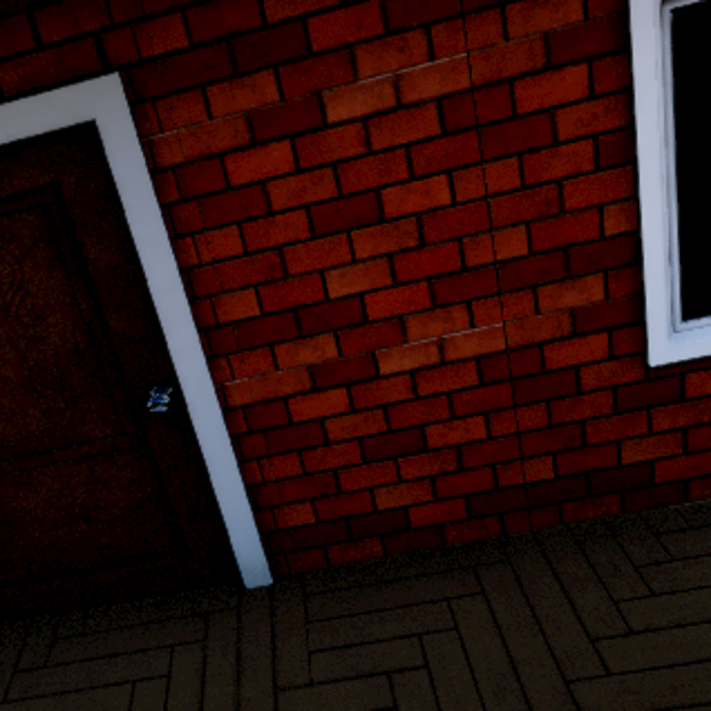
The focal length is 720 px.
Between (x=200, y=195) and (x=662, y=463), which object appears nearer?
(x=200, y=195)

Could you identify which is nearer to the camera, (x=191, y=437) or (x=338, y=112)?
(x=338, y=112)

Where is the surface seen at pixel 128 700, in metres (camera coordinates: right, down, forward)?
(-0.90, 1.34, 2.80)

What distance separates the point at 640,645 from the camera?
2.78 meters

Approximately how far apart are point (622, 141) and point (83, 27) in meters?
1.86

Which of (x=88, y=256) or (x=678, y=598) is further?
(x=678, y=598)

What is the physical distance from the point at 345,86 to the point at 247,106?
337mm

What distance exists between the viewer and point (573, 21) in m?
2.40

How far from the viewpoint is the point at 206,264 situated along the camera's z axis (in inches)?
102

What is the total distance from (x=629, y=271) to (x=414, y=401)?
911 millimetres

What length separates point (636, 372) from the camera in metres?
3.03

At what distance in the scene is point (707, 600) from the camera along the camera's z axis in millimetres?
2916

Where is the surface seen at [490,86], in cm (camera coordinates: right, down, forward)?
(43, -91, 245)

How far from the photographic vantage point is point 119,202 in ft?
8.07

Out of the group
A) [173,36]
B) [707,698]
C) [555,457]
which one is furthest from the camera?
[555,457]

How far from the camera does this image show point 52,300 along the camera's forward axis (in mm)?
2622

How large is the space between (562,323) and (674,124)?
0.78m

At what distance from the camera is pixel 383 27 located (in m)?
2.31

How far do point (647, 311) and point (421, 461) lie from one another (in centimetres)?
102

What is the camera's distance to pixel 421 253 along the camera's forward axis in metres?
2.68

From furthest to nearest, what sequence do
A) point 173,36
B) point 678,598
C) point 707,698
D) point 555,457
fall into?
1. point 555,457
2. point 678,598
3. point 707,698
4. point 173,36

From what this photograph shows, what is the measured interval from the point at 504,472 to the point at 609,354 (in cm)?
64

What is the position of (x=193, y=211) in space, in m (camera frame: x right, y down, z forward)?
(-0.59, -0.52, 2.49)
